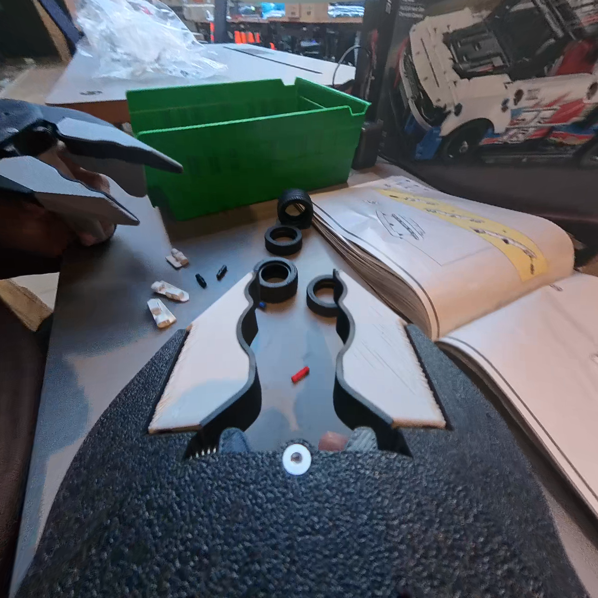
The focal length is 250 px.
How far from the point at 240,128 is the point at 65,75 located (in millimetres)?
635

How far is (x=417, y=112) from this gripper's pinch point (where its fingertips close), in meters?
0.393

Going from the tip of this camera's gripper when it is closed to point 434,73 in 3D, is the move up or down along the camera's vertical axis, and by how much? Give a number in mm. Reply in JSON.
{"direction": "up", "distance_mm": 291}

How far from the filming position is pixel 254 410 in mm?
74

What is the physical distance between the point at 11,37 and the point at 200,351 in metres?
6.700

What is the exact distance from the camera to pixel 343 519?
44 mm

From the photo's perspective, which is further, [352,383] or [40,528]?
[40,528]

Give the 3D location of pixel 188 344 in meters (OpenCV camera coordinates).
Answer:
(-0.038, 0.015, 0.085)

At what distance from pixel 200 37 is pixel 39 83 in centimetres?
239.8

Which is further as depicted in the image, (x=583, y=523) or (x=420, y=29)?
(x=420, y=29)

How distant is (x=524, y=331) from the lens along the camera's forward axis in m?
0.194

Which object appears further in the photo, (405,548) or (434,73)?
(434,73)

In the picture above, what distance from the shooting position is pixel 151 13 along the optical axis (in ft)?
1.866

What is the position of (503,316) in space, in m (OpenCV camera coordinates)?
(0.167, 0.014, 0.205)

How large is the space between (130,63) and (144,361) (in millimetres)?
695

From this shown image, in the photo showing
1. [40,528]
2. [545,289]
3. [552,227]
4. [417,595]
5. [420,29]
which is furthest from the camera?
[420,29]

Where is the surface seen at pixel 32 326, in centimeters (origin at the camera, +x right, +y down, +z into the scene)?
(-75.8, 7.9, 71.4)

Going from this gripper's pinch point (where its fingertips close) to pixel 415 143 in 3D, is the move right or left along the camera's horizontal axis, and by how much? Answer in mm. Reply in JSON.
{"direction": "right", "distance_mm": 186}

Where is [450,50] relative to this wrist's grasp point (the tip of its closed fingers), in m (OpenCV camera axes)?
(0.190, -0.298, 0.162)

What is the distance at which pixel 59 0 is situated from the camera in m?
3.206

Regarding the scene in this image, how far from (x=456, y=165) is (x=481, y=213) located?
0.117 metres

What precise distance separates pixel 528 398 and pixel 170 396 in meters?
0.202

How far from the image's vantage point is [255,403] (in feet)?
0.241

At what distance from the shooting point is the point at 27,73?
3856mm

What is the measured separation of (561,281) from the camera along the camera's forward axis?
9.46 inches

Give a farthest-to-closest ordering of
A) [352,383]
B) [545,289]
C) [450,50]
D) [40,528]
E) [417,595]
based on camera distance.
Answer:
[450,50], [545,289], [40,528], [352,383], [417,595]

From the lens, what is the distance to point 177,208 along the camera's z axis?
0.312 meters
